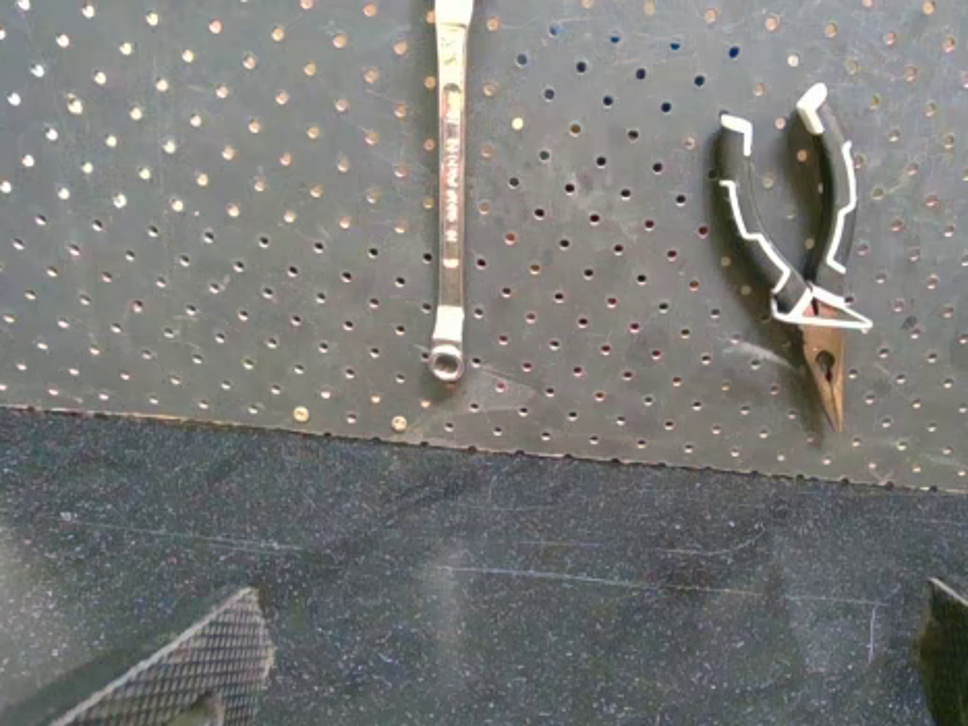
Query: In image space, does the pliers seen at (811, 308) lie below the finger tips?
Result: no
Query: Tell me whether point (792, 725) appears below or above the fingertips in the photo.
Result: below
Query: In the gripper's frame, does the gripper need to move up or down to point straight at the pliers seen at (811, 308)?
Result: down
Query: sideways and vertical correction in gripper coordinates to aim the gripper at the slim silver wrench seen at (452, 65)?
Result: 0.064 m to the left / 0.065 m up
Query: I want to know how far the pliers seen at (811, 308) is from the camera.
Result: 0.312 m
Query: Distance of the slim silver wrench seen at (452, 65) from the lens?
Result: 0.273 m
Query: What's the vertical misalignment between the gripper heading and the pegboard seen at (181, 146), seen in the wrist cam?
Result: 0.033 m up
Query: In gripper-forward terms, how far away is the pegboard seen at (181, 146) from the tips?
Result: 0.229 m
